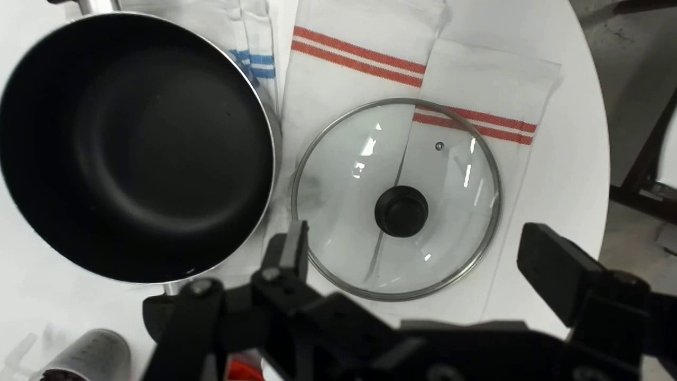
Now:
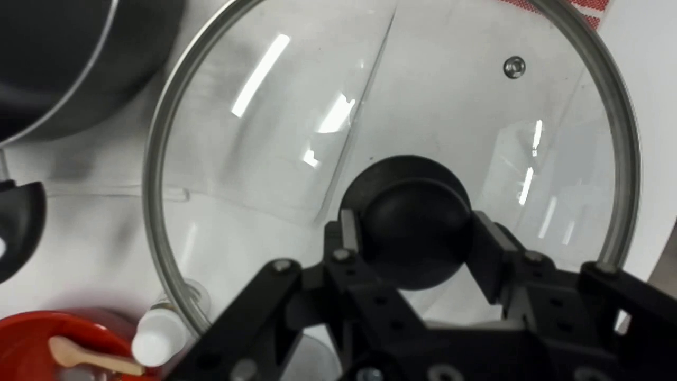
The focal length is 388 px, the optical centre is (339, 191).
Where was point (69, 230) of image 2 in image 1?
hidden
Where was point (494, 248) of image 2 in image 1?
on the gripper
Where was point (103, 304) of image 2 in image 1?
hidden
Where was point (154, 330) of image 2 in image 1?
hidden
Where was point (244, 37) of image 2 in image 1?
[314, 172]
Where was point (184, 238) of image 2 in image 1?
hidden
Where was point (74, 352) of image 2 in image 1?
out of view
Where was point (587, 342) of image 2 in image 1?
on the gripper
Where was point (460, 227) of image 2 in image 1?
moved
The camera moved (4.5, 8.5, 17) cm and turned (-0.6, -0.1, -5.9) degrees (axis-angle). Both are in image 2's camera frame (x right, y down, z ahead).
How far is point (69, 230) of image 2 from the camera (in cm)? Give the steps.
Match in image 1: hidden, so can't triangulate
Depth ≈ 33.7 cm
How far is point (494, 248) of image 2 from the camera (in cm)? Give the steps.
Match in image 1: it moves with the camera, so can't triangulate
Depth ≈ 13.8 cm
